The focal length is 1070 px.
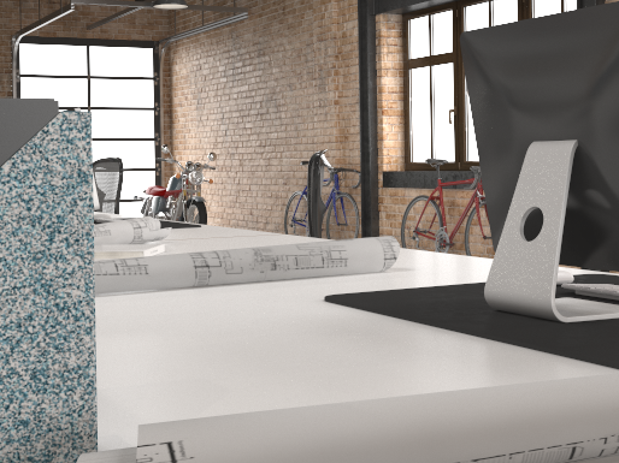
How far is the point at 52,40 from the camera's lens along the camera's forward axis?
15.8m

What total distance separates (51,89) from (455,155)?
777 cm

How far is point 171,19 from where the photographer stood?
16.5 m

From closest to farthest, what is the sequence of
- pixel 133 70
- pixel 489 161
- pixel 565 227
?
pixel 565 227 → pixel 489 161 → pixel 133 70

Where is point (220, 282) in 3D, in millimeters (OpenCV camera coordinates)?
(-186, 105, 2252)

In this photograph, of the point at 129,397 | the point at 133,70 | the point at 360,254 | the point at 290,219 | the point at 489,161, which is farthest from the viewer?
the point at 133,70

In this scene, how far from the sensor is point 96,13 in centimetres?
1612

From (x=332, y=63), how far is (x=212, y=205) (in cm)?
412

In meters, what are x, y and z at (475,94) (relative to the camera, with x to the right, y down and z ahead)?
(0.30, -0.25, 1.90)

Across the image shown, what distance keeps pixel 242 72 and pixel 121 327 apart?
1270 centimetres

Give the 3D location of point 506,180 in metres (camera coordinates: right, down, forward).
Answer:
(0.34, -0.09, 1.86)

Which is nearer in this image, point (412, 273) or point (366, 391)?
point (366, 391)

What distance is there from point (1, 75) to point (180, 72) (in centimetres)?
264

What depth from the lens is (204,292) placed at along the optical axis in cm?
213

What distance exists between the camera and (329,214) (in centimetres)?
1172

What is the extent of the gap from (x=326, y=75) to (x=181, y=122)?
15.9ft

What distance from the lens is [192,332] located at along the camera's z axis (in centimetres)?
164

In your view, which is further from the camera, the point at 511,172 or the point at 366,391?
the point at 511,172

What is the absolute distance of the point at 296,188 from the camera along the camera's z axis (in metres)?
12.9

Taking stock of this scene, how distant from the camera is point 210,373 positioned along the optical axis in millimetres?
1320

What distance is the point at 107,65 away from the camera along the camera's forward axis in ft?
53.3

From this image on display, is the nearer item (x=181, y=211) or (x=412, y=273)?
(x=412, y=273)

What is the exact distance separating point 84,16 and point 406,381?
1560 centimetres
